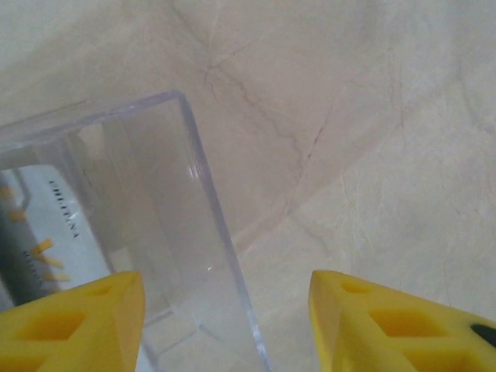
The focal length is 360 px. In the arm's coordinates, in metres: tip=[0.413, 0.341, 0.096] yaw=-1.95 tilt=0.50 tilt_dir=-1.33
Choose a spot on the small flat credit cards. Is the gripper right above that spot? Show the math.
Small flat credit cards: pixel (44, 218)
Where the gripper would land: (157, 207)
Gap right in the picture ≈ -0.043 m
Gap up in the picture ≈ 0.016 m (measured in the arm's xy plane; from this camera angle, the point appears below the landing spot)
Picture right, in the arm's axes = (cos(yaw), sin(yaw)) = (cos(-1.95), sin(-1.95)) = (-0.370, -0.929)
Picture up, in the arm's axes = (-sin(yaw), cos(yaw)) = (0.929, -0.370)
Move = gap right * picture right + gap up * picture up = -0.043 * (-0.370, -0.929) + 0.016 * (0.929, -0.370) = (0.031, 0.034) m
New position = tip + move = (0.413, 0.341) + (0.031, 0.034) = (0.444, 0.375) m
Length of the move = sqrt(0.031^2 + 0.034^2) = 0.046 m
Lined up (within 0.02 m)? 0.046 >= 0.02, so no
